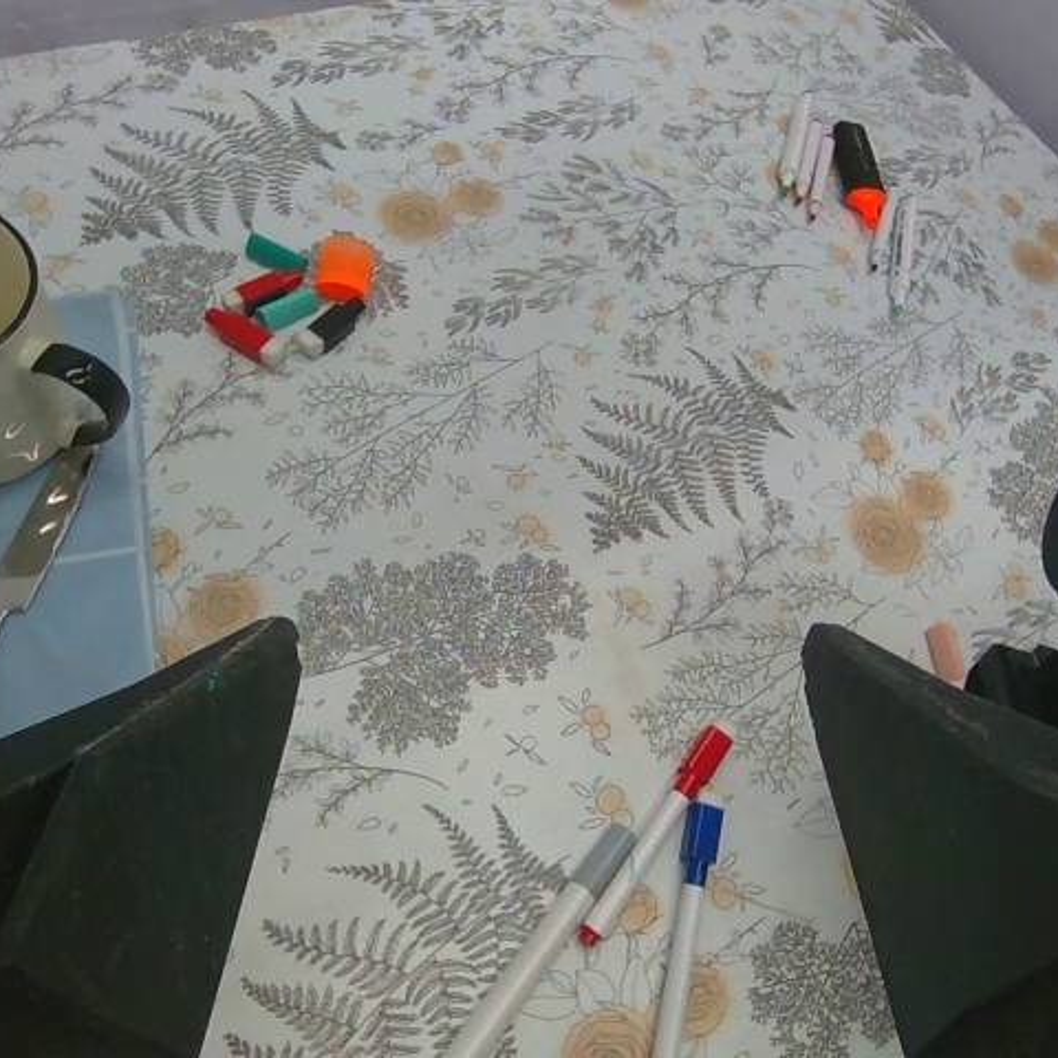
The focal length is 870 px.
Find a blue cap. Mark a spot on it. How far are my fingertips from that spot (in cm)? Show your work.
Where the fingertips would meet: at (550, 641), depth ≈ 14.9 cm
Blue cap: at (704, 816), depth ≈ 36.0 cm
Ahead = object depth - fingertip depth = 36.0 - 14.9 = 21.1 cm
Right of the fingertips ≈ 6.2 cm
Down from the fingertips ≈ 9.8 cm
Total distance = sqrt(ahead^2 + right^2 + down^2) = sqrt(21.1^2 + 6.2^2 + 9.8^2) = 24.1 cm
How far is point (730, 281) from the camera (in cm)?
52.1
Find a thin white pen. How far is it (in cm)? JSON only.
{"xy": [900, 270], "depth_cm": 54.8}
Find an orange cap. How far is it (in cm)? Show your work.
Pixel: (347, 258)
Edges: (318, 263), (370, 272)
Apparent span = sqrt((370 - 318)^2 + (272 - 263)^2) = 53 px
Physical span ≈ 2.6 cm
Distance = focal length * physical span / apparent span = 870 * 2.6 / 53 = 42.7 cm
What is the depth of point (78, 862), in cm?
8.3
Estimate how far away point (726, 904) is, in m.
0.358
